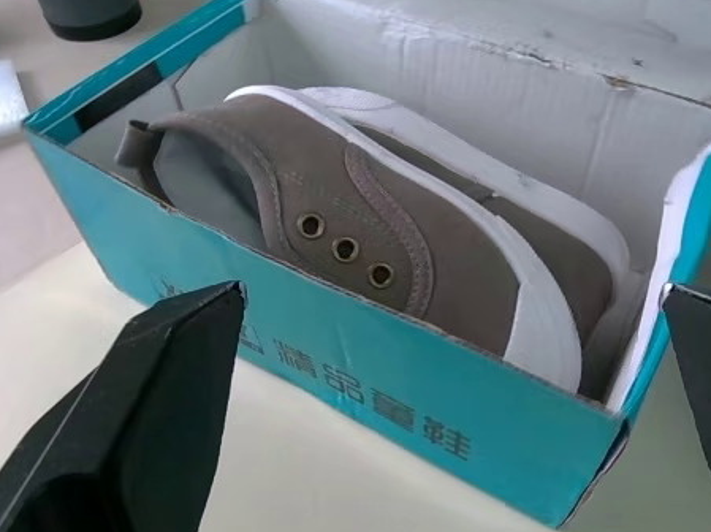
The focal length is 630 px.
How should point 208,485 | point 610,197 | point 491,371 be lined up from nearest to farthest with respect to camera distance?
1. point 208,485
2. point 491,371
3. point 610,197

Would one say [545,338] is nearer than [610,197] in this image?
Yes

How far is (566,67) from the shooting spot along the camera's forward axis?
0.20 m

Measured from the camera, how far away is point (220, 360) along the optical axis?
93 mm

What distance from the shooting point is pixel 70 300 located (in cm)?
22.4

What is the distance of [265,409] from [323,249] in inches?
2.44

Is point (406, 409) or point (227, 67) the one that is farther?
point (227, 67)

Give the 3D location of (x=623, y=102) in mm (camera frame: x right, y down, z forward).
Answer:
(85, -53, 192)

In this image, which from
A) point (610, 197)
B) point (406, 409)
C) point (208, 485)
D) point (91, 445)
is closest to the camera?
point (91, 445)

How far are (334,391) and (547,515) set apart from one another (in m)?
0.07

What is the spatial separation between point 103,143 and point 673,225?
0.17 meters

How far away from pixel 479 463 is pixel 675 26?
6.74 inches

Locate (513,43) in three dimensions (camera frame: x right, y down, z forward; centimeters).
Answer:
(5.4, -7.6, 20.8)

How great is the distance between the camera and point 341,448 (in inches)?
7.31

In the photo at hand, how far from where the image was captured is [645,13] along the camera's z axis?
0.724 feet

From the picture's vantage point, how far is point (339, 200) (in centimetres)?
16.7

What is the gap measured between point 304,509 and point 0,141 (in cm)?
22.4

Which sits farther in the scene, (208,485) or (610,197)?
(610,197)

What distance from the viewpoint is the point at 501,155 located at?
0.23 metres

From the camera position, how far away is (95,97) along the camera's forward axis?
19.5 centimetres

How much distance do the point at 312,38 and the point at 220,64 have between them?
0.128 feet

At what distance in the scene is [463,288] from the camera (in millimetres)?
159

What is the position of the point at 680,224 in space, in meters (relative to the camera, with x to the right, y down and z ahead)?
(0.089, -0.012, 0.164)
